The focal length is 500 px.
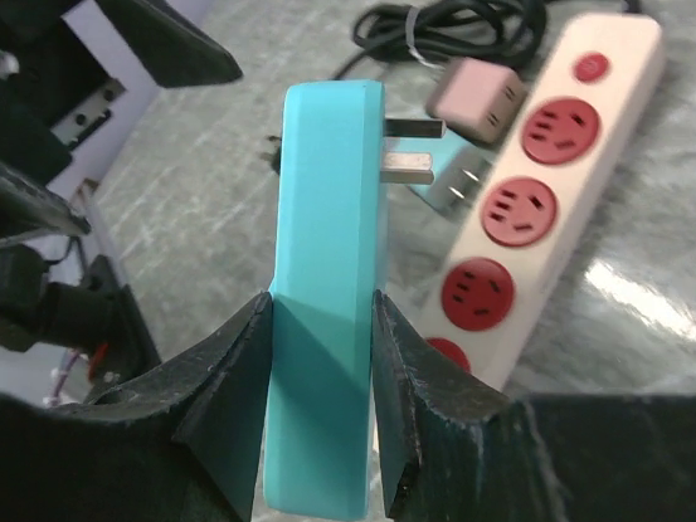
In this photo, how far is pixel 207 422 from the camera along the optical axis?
8.0 cm

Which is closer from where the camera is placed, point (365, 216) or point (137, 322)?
point (365, 216)

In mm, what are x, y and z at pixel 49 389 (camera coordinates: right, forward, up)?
(-338, 555, -146)

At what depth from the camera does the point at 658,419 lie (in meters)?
0.034

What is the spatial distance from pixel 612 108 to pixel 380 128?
0.476ft

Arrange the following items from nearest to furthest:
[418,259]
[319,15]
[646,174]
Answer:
[646,174] < [418,259] < [319,15]

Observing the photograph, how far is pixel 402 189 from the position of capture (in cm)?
33.5

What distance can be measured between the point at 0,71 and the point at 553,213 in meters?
0.264

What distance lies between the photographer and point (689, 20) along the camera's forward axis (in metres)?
0.250

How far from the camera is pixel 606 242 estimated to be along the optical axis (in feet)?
0.797

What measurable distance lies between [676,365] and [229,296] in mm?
316

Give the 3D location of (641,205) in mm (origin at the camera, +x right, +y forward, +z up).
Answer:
(141, 238, 27)

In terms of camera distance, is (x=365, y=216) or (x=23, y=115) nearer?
(x=365, y=216)

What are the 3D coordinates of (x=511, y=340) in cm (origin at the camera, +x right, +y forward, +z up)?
(7.6, 23.4, -3.7)

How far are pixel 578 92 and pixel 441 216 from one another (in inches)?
4.07

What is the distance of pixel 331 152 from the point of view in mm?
146

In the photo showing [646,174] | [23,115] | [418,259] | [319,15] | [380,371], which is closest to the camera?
[380,371]

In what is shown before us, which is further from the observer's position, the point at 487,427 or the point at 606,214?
the point at 606,214

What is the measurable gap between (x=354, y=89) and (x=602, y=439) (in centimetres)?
13.2

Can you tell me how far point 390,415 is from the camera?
3.54 inches

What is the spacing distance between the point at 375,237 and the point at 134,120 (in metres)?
0.679

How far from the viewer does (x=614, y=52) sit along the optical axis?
0.237 m

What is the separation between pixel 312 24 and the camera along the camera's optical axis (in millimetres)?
469
